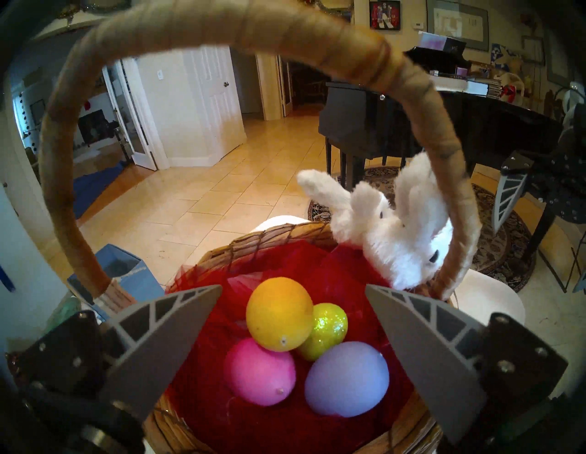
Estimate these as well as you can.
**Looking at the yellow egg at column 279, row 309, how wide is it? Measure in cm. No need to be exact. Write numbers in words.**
four centimetres

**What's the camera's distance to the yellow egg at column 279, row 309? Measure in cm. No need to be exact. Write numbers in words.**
eleven centimetres

